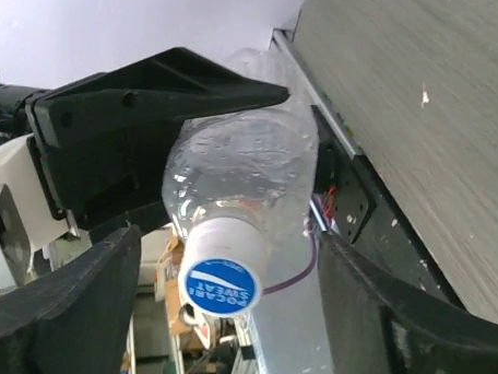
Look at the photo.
I'm trying to figure out which is smaller in real life, the wider bottle at (238, 176) or the cap at (225, 257). Which is it?
cap
Down or up in the picture: which way must the cap at (225, 257) go to end up at the wider bottle at (238, 176)?
up
